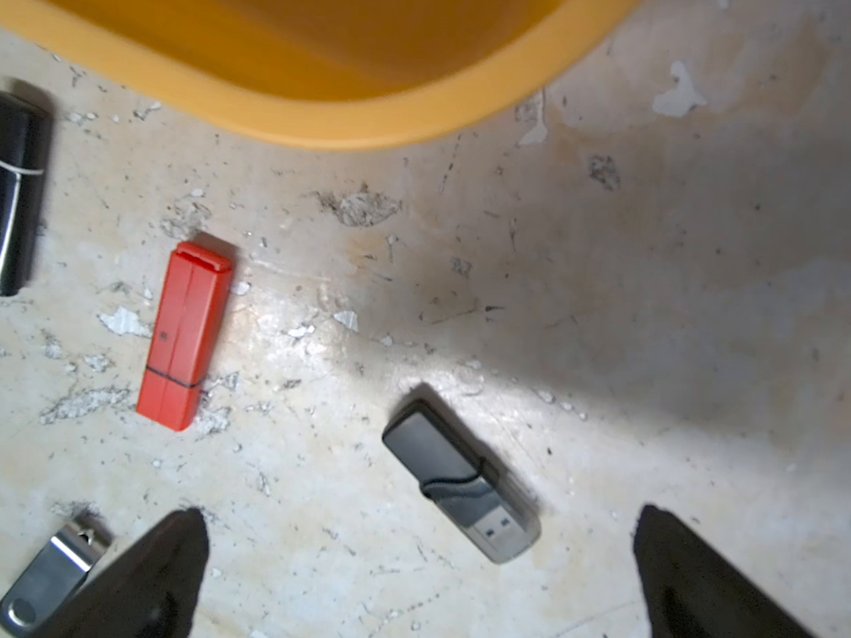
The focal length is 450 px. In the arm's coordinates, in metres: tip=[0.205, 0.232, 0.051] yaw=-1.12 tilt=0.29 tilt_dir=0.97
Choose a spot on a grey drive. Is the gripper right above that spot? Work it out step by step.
Grey drive: at (462, 480)
Spot straight below the gripper: (420, 441)
Error right in the picture ≈ 0.012 m
Error up in the picture ≈ -0.011 m
Picture right, in the arm's axes = (cos(yaw), sin(yaw)) = (cos(-1.12), sin(-1.12)) = (0.436, -0.900)
Picture up, in the arm's axes = (-sin(yaw), cos(yaw)) = (0.900, 0.436)
Move = error right · picture right + error up · picture up = 0.012 · (0.436, -0.900) + (-0.011) · (0.900, 0.436) = (-0.005, -0.016) m
Goal = tip + move = (0.205, 0.232) + (-0.005, -0.016) = (0.200, 0.216) m
Distance to move = √((-0.005)² + (-0.016)²) = 0.017 m
Lined up (within 0.02 m)? 0.017 < 0.02, so yes
